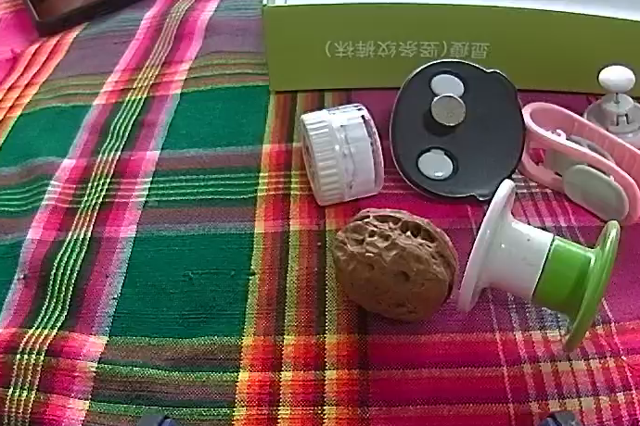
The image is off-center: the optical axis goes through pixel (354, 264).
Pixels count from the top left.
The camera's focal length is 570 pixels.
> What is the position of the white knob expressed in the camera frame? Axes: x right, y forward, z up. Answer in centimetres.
(9.0, 17.7, 5.9)
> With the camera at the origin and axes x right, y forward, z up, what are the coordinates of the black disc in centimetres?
(3.0, 16.7, 4.3)
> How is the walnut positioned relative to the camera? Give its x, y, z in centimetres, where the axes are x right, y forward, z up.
(0.9, 12.6, 0.2)
